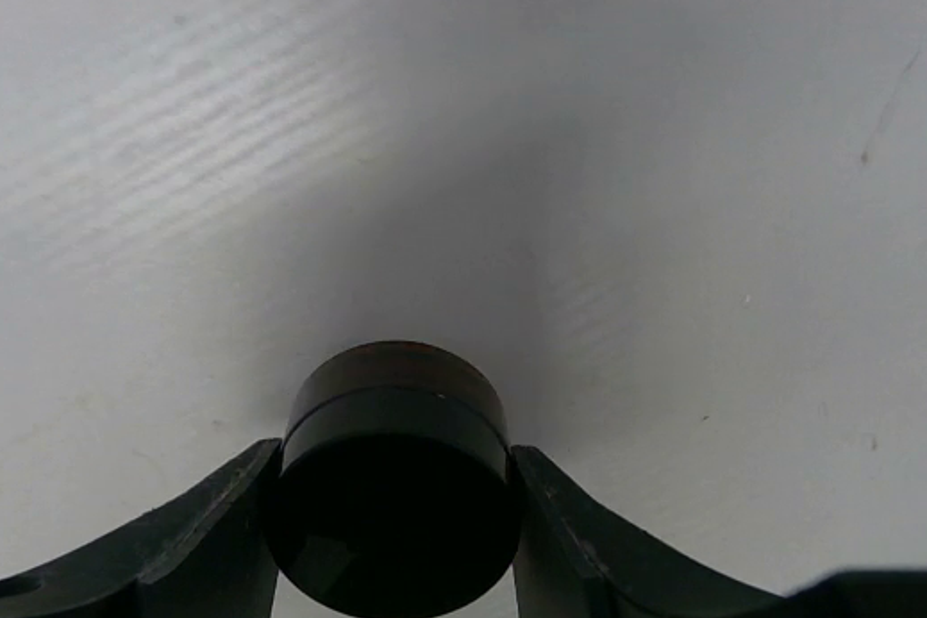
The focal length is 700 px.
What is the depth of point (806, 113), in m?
0.138
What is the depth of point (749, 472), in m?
0.171
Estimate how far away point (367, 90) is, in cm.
13.4
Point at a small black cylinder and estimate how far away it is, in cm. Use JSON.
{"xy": [390, 522], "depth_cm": 12.5}
